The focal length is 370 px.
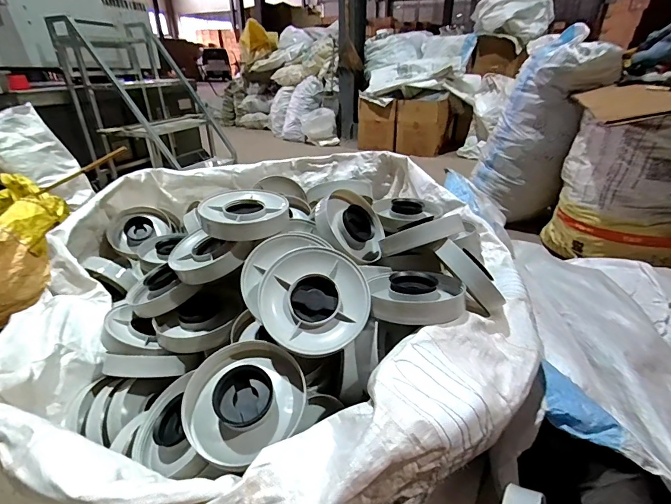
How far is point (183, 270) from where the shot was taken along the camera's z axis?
645 millimetres

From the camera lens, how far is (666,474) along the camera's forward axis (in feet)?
1.714

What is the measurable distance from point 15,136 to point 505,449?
288.1cm

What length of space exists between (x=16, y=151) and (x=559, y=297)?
2.885 meters

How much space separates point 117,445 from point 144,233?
65.0 centimetres

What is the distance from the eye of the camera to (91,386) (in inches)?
25.53

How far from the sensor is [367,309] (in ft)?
1.724

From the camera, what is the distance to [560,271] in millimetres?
1059

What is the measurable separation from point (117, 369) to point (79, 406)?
0.092 meters

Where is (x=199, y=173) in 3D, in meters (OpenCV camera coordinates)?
(-0.479, -0.278, 1.302)

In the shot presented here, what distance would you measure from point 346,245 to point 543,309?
0.517 m

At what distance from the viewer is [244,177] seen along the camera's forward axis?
140.9 centimetres

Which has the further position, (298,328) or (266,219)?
(266,219)

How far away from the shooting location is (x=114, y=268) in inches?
31.34

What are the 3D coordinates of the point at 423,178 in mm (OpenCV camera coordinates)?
(283, -237, 1193)

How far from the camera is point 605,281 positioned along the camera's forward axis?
3.361 feet

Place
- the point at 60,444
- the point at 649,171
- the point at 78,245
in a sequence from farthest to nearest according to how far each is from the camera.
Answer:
the point at 649,171 > the point at 78,245 > the point at 60,444

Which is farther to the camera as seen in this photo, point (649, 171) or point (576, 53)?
point (576, 53)

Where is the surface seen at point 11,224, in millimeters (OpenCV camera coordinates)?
(-1224, -104, 1395)

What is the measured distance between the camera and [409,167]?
4.175 ft

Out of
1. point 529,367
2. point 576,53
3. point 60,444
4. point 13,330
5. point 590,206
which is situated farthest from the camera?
point 576,53

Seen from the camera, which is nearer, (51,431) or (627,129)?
(51,431)

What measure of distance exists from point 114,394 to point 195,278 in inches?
8.88
